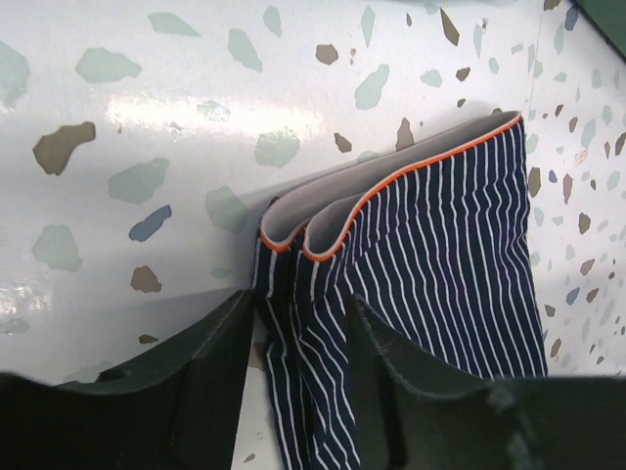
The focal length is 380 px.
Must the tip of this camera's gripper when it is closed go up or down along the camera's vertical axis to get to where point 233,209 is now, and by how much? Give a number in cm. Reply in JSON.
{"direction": "up", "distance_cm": 3.5}

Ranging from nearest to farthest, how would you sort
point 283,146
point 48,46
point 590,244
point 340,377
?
point 48,46 → point 283,146 → point 340,377 → point 590,244

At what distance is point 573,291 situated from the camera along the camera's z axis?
0.955ft

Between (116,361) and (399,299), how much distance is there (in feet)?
0.398

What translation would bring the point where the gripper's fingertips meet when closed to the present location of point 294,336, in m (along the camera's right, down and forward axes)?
(-0.002, 0.015, 0.006)

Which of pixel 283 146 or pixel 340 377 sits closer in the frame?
pixel 283 146

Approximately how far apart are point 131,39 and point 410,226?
0.130 metres

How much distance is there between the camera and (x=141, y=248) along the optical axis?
12.9cm

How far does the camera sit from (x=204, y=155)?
13.4 centimetres

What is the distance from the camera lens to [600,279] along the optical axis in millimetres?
311

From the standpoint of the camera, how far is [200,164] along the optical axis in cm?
13.4

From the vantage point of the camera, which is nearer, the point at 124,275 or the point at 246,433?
the point at 124,275

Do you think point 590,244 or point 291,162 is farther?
point 590,244

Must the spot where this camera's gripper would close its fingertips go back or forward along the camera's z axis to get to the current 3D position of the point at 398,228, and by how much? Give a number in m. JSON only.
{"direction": "forward", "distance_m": 0.025}

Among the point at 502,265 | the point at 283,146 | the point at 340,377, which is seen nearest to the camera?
the point at 283,146

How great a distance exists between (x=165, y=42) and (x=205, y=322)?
90 mm

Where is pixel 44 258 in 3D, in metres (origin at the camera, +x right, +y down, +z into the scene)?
(-0.084, 0.006, 0.116)

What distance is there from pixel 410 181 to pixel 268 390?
0.109 metres

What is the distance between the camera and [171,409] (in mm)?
65

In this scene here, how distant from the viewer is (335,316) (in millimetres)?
158

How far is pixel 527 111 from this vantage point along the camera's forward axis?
22.2 centimetres

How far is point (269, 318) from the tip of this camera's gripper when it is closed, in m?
0.014

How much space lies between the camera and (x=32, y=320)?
117mm

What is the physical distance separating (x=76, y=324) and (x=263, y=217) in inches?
2.80

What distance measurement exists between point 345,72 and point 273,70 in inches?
1.28

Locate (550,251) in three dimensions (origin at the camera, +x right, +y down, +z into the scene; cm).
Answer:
(16.1, 0.9, 26.3)

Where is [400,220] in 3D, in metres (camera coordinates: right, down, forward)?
(0.037, -0.008, 0.172)
